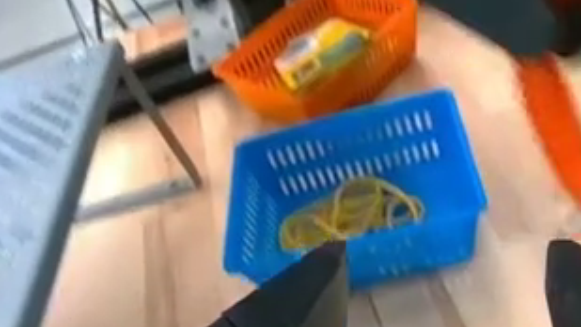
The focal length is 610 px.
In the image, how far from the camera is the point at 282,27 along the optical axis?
0.55m

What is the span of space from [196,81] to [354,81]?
0.18 meters

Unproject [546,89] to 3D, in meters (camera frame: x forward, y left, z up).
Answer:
(0.112, -0.050, 0.015)

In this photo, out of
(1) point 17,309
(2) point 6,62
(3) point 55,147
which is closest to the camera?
(1) point 17,309

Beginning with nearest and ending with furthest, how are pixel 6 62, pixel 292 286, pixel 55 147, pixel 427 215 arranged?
pixel 292 286, pixel 55 147, pixel 427 215, pixel 6 62

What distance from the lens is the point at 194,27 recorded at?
64.7 cm

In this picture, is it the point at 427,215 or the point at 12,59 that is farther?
the point at 12,59

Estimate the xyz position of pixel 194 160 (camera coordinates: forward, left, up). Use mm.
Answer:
(529, 77, 3)

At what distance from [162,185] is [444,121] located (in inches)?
9.44

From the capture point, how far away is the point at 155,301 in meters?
0.43

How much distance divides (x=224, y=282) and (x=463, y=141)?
0.19 metres

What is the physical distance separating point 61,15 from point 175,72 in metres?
2.70

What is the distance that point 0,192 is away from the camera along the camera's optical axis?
33.5 centimetres

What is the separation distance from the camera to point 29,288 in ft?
0.91

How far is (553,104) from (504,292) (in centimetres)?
25.6

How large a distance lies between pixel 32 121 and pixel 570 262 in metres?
0.35

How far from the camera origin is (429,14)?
22.24 inches

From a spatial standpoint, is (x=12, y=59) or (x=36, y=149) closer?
(x=36, y=149)

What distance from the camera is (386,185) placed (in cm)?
41.0

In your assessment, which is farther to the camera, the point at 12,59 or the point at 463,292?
the point at 12,59

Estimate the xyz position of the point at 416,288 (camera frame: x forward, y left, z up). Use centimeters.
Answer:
(36.4, -7.7, -7.6)

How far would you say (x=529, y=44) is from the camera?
0.366 ft

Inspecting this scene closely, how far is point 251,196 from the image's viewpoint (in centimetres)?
41.4
